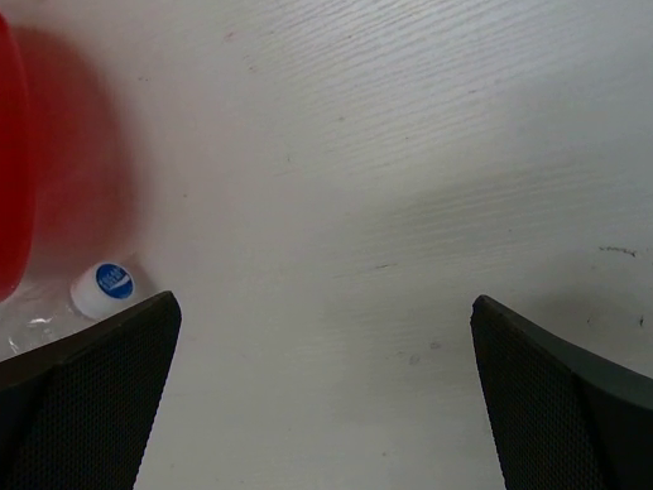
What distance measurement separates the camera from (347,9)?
241 millimetres

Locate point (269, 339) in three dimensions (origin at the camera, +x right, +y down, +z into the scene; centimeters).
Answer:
(-3.5, 5.8, 30.6)

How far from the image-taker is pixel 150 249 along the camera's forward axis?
0.32 m

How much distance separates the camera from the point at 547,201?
0.748 ft

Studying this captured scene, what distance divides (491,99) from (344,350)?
0.16 metres

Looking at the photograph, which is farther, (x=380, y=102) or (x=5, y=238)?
(x=5, y=238)

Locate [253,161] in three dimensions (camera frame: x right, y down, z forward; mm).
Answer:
(-41, -47, 280)

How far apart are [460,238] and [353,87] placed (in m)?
0.09

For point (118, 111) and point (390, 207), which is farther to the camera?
point (118, 111)

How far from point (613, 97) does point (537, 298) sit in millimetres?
98

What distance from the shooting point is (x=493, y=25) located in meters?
0.22

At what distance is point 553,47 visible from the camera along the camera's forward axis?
21.2 cm

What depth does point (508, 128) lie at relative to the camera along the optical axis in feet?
0.74

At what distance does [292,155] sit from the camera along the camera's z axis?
27.1cm

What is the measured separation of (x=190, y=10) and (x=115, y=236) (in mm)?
151

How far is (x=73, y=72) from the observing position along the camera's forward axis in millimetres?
312

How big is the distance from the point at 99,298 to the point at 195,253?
60mm

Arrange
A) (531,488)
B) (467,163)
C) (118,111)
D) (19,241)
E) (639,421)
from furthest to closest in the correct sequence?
(118,111)
(19,241)
(467,163)
(531,488)
(639,421)

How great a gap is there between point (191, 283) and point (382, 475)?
16.9 cm

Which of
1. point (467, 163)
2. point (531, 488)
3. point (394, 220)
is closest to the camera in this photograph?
point (531, 488)

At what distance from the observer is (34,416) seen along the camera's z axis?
0.273 feet

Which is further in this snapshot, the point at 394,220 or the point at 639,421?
the point at 394,220

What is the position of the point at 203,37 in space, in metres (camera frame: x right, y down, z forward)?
(-0.067, -0.114, 0.273)
